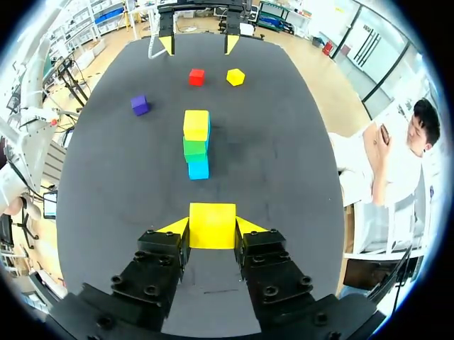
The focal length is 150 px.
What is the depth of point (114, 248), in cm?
18.7
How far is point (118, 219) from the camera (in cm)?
20.7
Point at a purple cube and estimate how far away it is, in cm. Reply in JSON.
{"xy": [139, 104], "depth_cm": 25.6}
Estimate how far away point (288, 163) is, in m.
0.272
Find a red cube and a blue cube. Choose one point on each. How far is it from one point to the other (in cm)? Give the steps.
Red cube: at (197, 74), depth: about 29.8 cm
Blue cube: at (199, 171), depth: about 22.9 cm
Difference across the image: about 21.9 cm
Depth difference = 29.8 - 22.9 = 6.9 cm
Distance = sqrt(difference across the image^2 + depth difference^2) = sqrt(21.9^2 + 6.9^2) = 23.0 cm
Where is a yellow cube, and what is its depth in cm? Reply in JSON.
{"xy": [235, 77], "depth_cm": 30.9}
